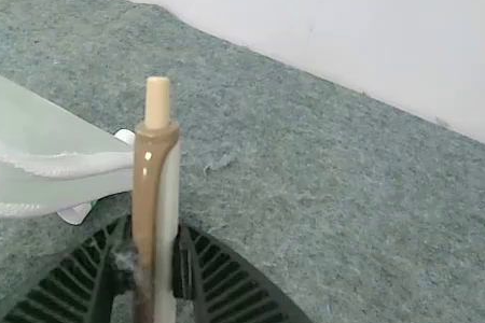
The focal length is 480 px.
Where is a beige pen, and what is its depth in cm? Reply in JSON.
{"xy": [157, 135], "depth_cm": 10.9}
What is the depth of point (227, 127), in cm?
38.6
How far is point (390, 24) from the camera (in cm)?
38.6
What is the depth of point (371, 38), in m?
0.402
